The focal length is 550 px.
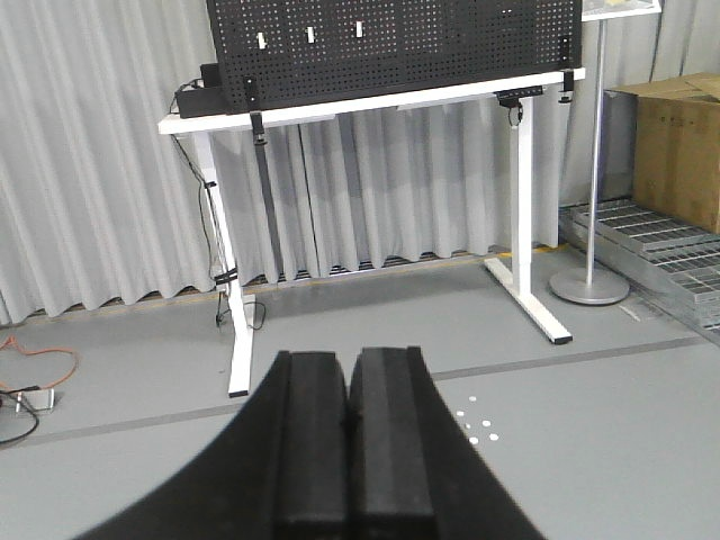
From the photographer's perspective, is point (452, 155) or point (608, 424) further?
point (452, 155)

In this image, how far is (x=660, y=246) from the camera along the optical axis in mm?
1955

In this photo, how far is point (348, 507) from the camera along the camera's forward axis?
0.255 ft

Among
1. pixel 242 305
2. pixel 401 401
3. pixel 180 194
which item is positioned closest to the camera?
pixel 401 401

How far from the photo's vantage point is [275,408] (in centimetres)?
9.5

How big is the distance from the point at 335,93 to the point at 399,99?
0.574ft

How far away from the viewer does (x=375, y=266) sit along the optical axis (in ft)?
7.95

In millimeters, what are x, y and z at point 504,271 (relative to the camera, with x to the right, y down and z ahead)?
(644, 103, 2277)

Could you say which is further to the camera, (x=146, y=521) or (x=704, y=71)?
(x=704, y=71)

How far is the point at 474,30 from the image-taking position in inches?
58.69

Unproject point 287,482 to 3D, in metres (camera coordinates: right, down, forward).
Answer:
(-0.009, 0.035, 0.082)

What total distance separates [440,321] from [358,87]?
914mm

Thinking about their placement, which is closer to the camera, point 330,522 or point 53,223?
point 330,522

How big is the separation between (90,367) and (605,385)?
1.67 metres

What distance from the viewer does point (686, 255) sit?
1952 millimetres

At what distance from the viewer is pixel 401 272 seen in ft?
7.96

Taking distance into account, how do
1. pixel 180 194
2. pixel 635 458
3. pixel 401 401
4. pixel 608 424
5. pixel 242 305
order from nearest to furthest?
pixel 401 401 → pixel 635 458 → pixel 608 424 → pixel 242 305 → pixel 180 194

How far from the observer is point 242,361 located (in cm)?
185.7

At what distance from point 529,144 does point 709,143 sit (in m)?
0.62

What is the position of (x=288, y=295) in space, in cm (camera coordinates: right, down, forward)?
(-25.0, 20.5, 232.9)

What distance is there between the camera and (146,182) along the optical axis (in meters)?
2.21

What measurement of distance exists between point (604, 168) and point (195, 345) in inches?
77.67

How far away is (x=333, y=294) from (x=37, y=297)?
1236 mm
